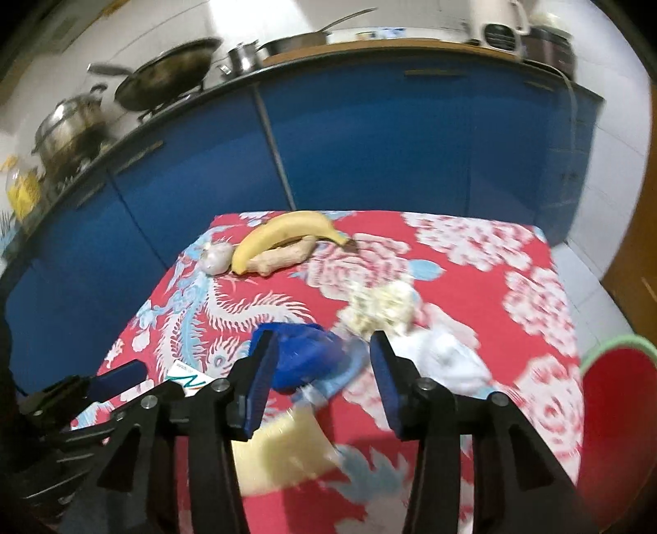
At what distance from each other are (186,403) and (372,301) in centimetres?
15.4

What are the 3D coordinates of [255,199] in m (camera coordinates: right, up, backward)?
(-0.157, 0.159, -0.525)

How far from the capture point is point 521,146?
50.0 centimetres

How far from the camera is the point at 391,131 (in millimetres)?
464

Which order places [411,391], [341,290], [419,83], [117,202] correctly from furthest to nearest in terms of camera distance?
1. [117,202]
2. [419,83]
3. [341,290]
4. [411,391]

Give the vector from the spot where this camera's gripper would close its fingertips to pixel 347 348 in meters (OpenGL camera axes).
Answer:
(0.015, -0.023, -0.062)

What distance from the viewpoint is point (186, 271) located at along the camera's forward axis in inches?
14.17

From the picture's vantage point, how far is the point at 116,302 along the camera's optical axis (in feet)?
1.771

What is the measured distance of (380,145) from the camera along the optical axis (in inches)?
19.06

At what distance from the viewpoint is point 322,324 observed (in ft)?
0.787

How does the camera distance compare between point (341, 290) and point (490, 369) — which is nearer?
point (490, 369)

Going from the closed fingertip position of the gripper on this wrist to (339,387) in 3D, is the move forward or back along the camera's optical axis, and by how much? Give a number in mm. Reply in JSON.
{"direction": "forward", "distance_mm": 56}

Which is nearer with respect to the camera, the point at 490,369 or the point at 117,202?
the point at 490,369

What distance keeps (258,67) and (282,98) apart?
42.0cm

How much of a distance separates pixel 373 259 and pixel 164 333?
0.282 m

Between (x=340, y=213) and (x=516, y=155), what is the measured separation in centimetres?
60.6

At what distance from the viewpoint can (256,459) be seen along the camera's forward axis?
0.137 metres

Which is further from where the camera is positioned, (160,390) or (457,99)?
(457,99)

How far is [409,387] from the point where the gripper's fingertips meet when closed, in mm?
58

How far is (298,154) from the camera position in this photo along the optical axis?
47.6cm

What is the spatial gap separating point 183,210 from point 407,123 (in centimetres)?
53.5

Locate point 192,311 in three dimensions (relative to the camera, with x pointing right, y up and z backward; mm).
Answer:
(-174, -51, -291)

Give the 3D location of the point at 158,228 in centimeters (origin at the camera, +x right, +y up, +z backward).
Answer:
(-41.2, 10.7, -51.2)

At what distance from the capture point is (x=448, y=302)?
0.225 m

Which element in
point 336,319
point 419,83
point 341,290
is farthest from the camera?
point 419,83

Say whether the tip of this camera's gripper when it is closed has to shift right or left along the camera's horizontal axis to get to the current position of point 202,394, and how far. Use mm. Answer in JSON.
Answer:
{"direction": "left", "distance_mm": 43}

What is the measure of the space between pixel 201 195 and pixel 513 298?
22.87 inches
